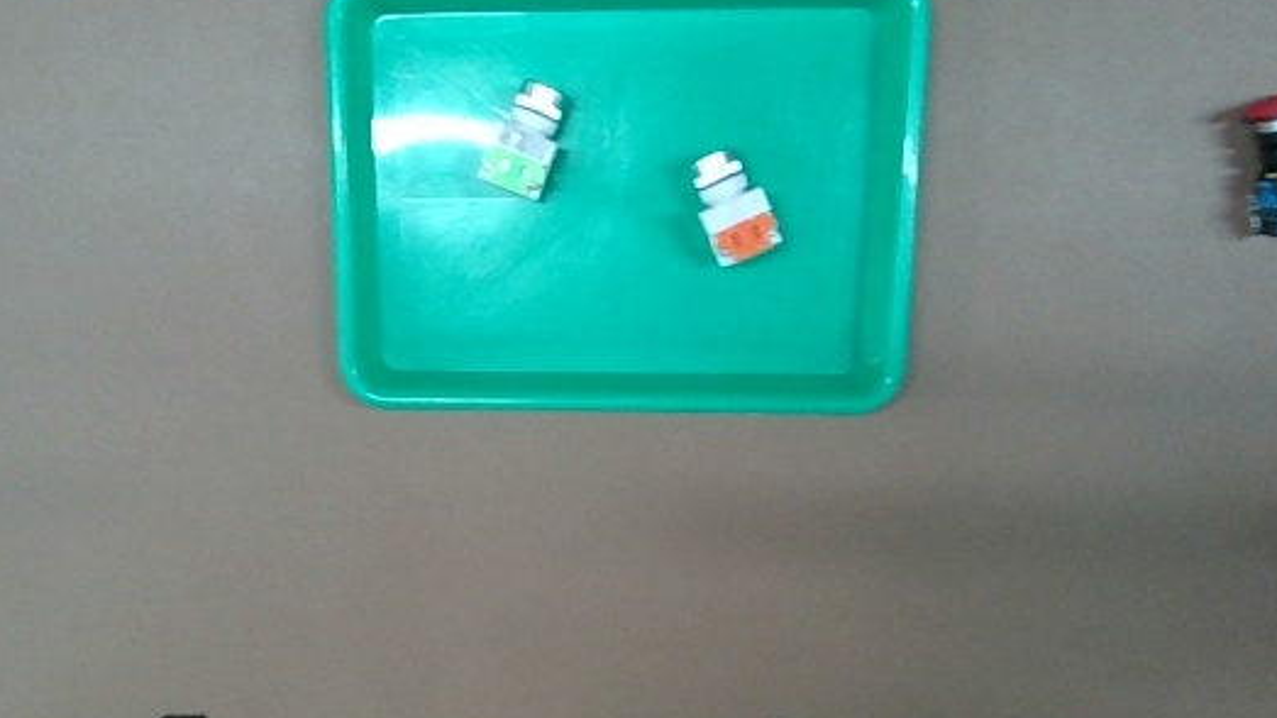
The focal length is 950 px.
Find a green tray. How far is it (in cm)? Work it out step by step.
Location: (582, 296)
Endpoints: (335, 185), (916, 185)
Size in pixels = 916 - 335 = 581 px
Real size ≈ 33.5 cm
Distance = focal length * real size / size in pixels = 950 * 33.5 / 581 = 54.8 cm
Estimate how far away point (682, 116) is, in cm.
55.6
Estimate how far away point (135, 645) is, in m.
0.65
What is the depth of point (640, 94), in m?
0.56
